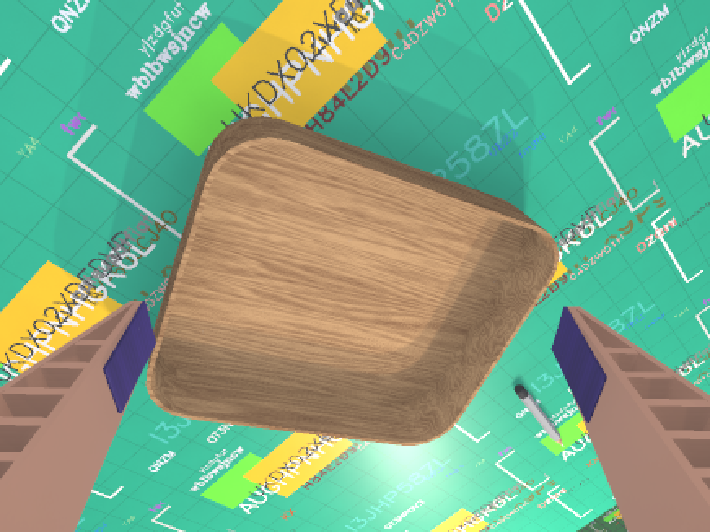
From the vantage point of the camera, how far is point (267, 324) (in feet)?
1.320

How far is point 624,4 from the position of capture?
345 mm

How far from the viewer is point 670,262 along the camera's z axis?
480 millimetres

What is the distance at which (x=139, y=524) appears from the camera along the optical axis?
0.488 metres

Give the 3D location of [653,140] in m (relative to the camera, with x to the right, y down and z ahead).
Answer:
(0.234, -0.098, 0.407)

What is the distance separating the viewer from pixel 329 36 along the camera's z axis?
0.309 m

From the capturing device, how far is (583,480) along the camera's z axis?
0.638m

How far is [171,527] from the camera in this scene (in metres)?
0.502

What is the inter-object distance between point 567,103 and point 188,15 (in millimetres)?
264

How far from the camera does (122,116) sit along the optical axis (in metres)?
0.303

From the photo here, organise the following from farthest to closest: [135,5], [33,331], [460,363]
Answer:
[460,363] → [33,331] → [135,5]

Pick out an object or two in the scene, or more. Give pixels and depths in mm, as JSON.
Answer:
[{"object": "pencil", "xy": [538, 414], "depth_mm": 533}, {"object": "tray", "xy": [339, 290], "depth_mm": 402}]

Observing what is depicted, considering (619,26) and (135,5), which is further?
(619,26)

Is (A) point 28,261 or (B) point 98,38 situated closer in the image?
(B) point 98,38

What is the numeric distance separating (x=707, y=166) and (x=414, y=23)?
0.289 meters

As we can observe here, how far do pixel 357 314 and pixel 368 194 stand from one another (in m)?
0.106

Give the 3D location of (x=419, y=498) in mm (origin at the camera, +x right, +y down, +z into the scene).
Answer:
(72, 261, 576)

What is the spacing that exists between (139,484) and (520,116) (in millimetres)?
450
